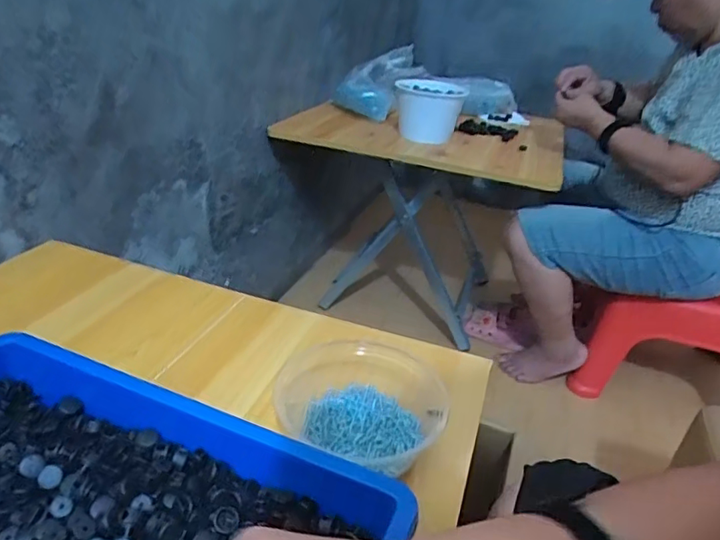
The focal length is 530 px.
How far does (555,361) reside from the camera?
131.2cm

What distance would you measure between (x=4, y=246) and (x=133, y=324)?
0.19 meters

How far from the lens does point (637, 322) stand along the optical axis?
3.883 ft

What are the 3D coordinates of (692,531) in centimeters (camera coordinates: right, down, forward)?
(17.4, 13.7, 27.8)

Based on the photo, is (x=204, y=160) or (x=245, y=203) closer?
(x=204, y=160)

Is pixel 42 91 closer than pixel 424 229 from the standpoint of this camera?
Yes

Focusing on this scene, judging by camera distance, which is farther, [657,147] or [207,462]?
[657,147]

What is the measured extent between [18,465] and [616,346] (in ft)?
3.95

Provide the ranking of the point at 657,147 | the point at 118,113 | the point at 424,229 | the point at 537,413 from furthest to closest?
the point at 424,229 → the point at 537,413 → the point at 657,147 → the point at 118,113

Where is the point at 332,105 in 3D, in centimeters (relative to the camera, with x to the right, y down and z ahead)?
(-7.4, -44.6, 143.5)

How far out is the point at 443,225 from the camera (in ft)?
5.33

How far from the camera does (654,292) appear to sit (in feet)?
3.77

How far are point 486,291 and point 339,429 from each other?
4.876ft

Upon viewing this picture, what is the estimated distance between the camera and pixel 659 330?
3.918ft

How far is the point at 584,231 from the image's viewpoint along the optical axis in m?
1.13

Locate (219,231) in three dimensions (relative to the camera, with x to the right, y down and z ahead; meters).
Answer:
(-0.311, -0.084, 1.167)

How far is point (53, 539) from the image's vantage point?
0.32m

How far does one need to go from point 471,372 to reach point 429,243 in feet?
3.79

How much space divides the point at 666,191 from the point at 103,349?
3.380 ft

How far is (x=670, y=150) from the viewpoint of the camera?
0.96 meters

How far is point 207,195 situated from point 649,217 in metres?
0.91

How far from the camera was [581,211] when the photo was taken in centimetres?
117.1

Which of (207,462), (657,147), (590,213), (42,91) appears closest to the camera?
(207,462)
